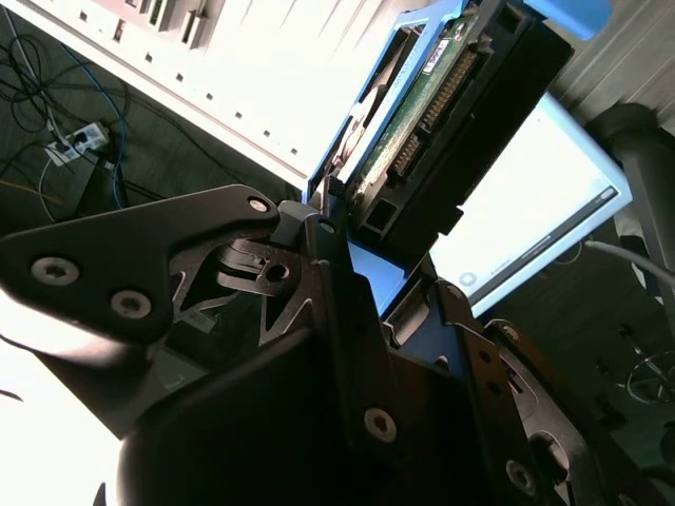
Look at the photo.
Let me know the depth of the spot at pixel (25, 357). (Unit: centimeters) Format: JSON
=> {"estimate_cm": 6.2}
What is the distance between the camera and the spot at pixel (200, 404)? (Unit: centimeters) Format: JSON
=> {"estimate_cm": 6.2}
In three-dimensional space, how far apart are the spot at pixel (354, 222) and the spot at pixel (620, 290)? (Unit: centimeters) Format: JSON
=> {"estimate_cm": 172.2}
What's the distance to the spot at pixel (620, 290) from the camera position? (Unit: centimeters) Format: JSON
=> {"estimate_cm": 150.9}
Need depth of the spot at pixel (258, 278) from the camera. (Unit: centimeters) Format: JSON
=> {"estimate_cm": 11.2}
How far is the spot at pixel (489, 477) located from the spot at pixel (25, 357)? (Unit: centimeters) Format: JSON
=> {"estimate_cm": 7.6}
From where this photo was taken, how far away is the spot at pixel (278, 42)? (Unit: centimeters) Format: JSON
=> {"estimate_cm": 46.2}
